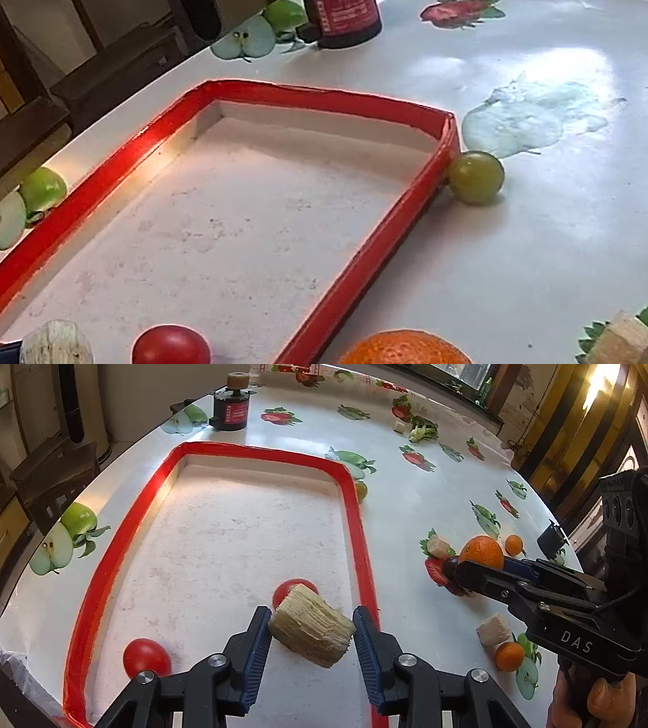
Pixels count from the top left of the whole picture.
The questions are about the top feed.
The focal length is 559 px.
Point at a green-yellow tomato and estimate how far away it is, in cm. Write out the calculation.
Pixel: (476, 176)
Endpoints: (446, 179), (505, 179)
Span in the image = 505 − 446 = 59 px
Actual span ≈ 2.8 cm
Distance from the camera = focal length × actual span ÷ span in the image = 559 × 2.8 ÷ 59 = 26.5 cm
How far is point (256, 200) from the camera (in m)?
0.306
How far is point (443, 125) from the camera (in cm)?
28.3
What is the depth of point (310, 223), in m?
0.284
